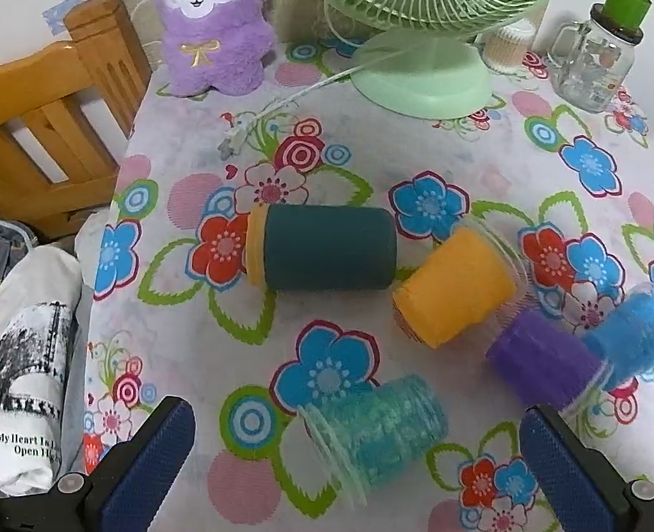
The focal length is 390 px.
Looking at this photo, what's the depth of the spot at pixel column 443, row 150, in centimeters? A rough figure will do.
Roughly 38 cm.

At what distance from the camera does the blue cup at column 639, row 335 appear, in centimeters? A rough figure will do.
Estimated at 23 cm.

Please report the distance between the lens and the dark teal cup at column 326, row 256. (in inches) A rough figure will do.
Its depth is about 11 in.

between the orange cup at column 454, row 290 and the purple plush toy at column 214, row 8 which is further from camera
The more distant is the purple plush toy.

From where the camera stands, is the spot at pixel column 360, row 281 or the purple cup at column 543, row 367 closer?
The purple cup at column 543, row 367 is nearer.

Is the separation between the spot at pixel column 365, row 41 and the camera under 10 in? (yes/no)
no

